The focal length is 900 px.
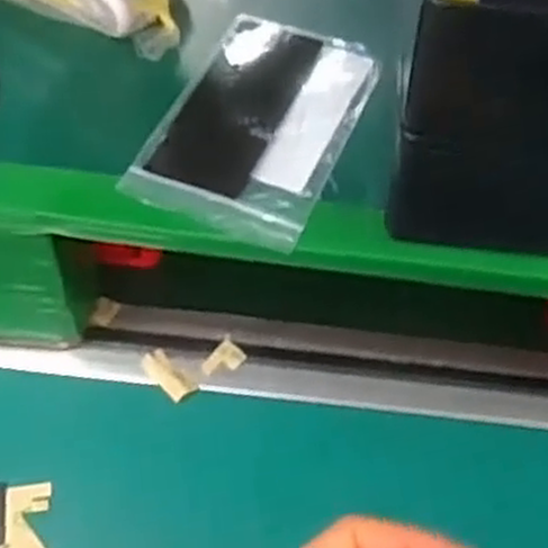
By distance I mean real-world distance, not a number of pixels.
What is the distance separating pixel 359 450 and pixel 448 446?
43 mm

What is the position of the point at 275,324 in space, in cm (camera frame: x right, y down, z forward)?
(0.1, 2.4, 43.4)

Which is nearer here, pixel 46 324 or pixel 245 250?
pixel 245 250

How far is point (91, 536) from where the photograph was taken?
37.9cm

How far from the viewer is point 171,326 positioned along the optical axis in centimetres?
42.9

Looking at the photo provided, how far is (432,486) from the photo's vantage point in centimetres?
41.1

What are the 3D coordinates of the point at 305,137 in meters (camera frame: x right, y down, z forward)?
(0.013, -0.054, 0.353)

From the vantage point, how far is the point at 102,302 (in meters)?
0.43

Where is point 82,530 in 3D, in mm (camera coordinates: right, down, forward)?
(-77, 103, 379)

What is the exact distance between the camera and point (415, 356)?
0.42 metres

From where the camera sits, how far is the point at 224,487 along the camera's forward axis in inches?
15.44

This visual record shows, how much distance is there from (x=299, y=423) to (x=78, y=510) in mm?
99

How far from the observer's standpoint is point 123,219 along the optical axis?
336mm

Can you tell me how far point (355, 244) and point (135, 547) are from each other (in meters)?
0.15

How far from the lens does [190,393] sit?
40.8cm

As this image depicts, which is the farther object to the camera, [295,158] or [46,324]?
[46,324]

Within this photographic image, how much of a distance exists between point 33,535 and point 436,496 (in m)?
0.17

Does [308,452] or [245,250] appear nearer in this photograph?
[245,250]

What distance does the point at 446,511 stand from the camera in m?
0.41

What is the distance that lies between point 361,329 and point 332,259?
97 mm

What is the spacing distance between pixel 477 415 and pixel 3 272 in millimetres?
217
